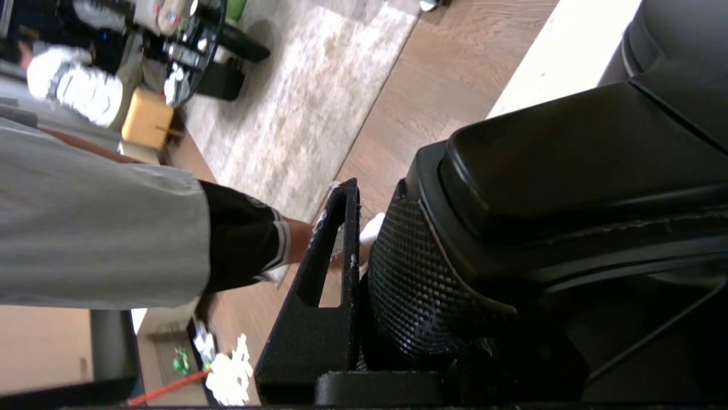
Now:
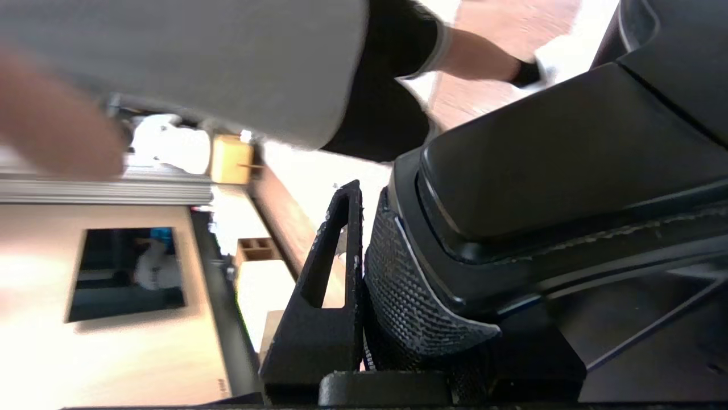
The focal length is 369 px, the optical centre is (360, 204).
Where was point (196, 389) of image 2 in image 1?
[49, 365]
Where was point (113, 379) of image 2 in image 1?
out of view
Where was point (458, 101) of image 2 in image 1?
[397, 112]
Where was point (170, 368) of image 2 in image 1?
[20, 339]
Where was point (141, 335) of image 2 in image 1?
out of view
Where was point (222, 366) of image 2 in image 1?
[90, 343]
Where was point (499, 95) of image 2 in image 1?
[434, 116]
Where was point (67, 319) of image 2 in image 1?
out of view
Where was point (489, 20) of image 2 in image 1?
[439, 45]
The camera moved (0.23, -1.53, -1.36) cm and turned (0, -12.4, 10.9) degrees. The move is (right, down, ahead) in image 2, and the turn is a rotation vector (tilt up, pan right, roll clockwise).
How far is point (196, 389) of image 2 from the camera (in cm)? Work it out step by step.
Match in image 1: (49, 365)
Lens distortion: small
Corrected for the turn = (49, 365) rotated by (0, 12.4, -10.9) degrees = (195, 386)
Shift in y = 386 - 389 = -3 px, too small to triangulate
Depth by eye ≈ 216.5 cm
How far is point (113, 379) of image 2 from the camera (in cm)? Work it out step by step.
Match in image 1: out of view, so can't triangulate
Depth by eye ≈ 206.0 cm
